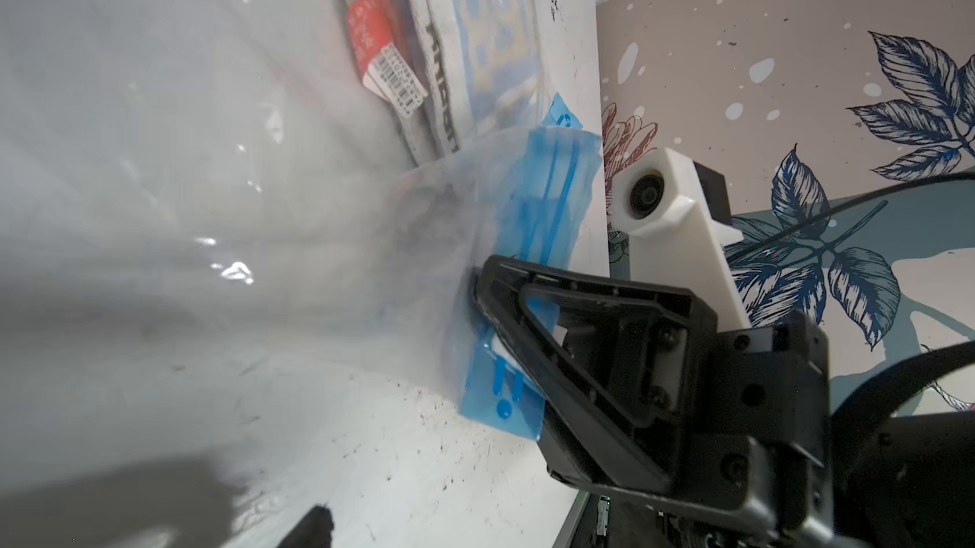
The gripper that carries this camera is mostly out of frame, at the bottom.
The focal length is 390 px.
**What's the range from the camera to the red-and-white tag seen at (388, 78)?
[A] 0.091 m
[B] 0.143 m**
[B] 0.143 m

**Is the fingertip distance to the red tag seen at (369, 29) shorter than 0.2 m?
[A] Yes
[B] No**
[A] Yes

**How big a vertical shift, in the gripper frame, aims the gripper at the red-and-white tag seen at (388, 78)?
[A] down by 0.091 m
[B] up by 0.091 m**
[B] up by 0.091 m

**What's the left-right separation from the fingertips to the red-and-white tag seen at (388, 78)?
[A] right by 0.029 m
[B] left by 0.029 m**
[B] left by 0.029 m

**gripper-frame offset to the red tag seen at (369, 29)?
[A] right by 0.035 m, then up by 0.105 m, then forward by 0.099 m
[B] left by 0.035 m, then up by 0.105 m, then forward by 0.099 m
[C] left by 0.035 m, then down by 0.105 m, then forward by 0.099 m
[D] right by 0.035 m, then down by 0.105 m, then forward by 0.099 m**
[B] left by 0.035 m, then up by 0.105 m, then forward by 0.099 m

